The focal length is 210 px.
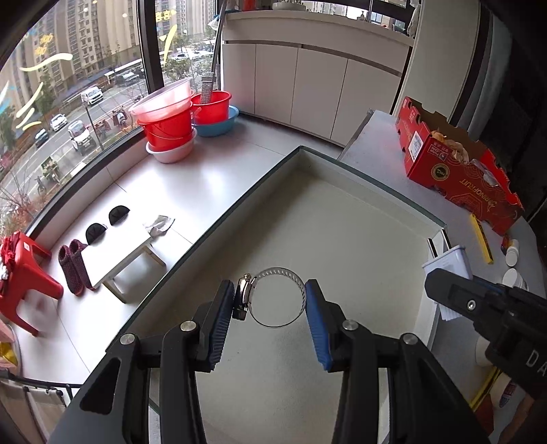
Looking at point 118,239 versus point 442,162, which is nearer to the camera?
point 442,162

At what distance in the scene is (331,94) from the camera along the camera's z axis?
927 millimetres

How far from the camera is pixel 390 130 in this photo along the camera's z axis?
0.374m

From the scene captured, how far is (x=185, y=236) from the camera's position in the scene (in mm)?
822

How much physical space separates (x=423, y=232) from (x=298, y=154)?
0.181 metres

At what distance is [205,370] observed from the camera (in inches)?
2.48

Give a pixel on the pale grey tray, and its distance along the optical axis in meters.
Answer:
(359, 212), 0.223 meters

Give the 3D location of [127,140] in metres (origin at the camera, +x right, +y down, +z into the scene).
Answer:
(-0.842, -0.554, 0.961)

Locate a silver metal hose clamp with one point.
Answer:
(278,296)

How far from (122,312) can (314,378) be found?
2.569 feet

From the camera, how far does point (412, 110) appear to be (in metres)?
0.278

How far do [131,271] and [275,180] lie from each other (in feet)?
2.547

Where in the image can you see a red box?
(458, 167)

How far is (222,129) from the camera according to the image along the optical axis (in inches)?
48.21

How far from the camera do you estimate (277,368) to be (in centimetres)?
13.2

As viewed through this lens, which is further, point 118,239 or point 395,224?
point 118,239

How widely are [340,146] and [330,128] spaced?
12.6cm

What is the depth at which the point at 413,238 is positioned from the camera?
207mm

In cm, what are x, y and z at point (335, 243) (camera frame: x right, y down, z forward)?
(6.5, 0.9, 19.7)

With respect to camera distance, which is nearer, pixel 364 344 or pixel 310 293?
pixel 364 344
